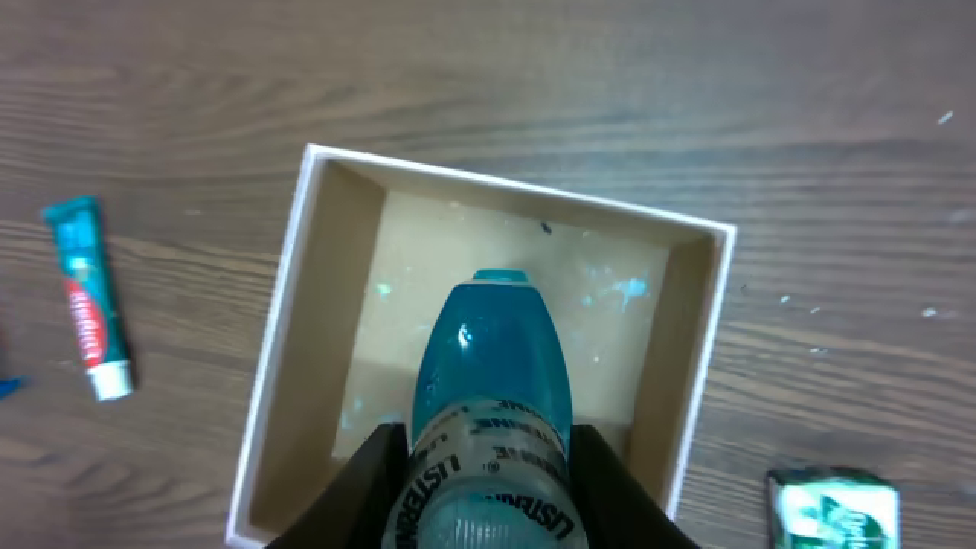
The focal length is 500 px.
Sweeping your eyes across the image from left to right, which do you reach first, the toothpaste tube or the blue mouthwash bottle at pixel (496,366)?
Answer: the toothpaste tube
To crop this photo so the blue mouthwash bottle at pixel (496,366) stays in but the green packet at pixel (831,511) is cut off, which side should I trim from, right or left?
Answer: right
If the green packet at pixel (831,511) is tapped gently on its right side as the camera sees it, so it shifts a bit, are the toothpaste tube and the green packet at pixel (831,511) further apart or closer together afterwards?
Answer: closer together
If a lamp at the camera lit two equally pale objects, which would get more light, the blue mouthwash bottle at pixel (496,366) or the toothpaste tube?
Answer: the blue mouthwash bottle
